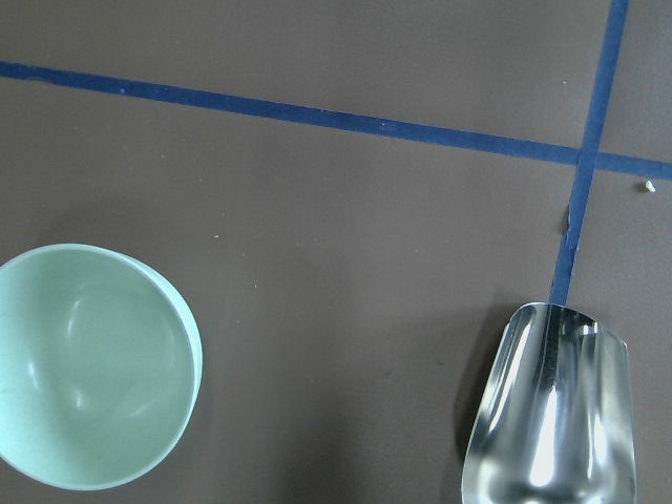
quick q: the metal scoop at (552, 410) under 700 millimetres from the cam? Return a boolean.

true

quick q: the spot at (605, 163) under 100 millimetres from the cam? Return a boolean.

false

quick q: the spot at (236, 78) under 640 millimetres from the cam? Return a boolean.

true

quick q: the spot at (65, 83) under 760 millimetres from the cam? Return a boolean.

true

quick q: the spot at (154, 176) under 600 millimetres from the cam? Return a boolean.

true

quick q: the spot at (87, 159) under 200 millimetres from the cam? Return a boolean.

false

